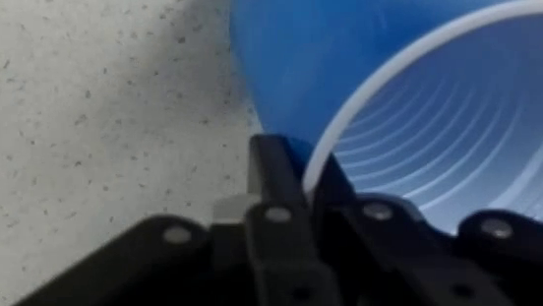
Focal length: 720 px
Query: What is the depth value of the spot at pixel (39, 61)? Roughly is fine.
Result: 0.28 metres
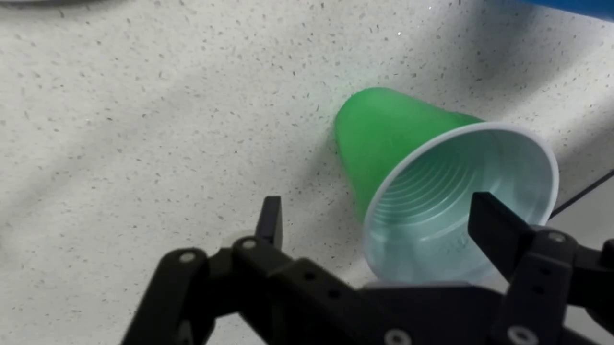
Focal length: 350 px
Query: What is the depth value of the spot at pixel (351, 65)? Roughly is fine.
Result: 0.23 metres
